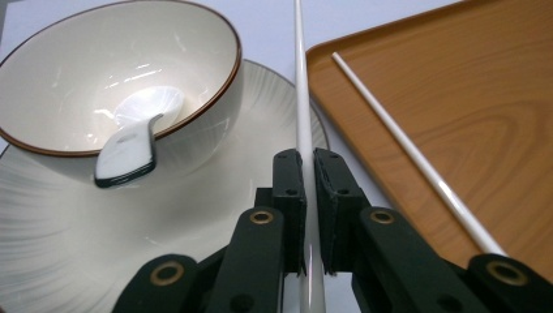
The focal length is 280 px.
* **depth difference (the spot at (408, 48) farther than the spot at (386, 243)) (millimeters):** 187
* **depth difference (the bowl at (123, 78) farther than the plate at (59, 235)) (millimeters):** 23
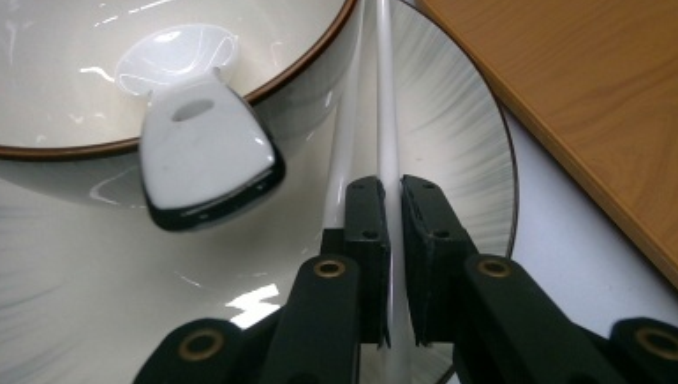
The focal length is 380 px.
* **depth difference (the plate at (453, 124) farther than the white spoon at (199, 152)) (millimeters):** 87
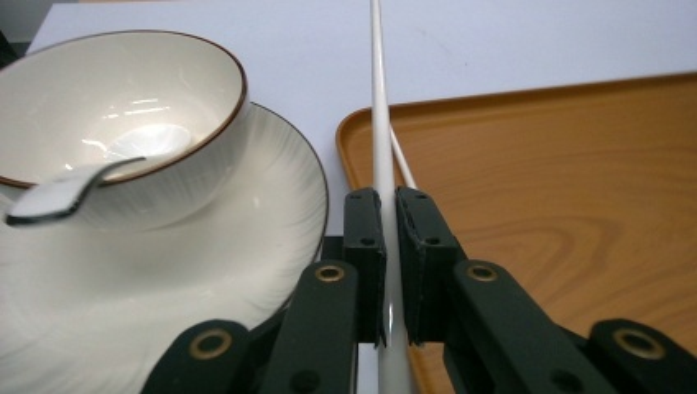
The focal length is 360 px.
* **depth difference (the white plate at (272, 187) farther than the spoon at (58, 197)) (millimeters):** 109
